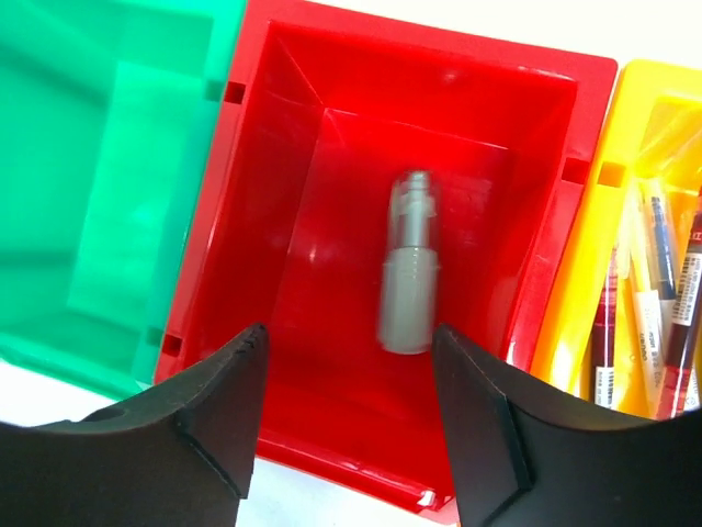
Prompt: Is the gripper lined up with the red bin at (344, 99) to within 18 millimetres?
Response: No.

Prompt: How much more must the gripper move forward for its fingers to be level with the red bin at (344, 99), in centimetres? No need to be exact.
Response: 10 centimetres.

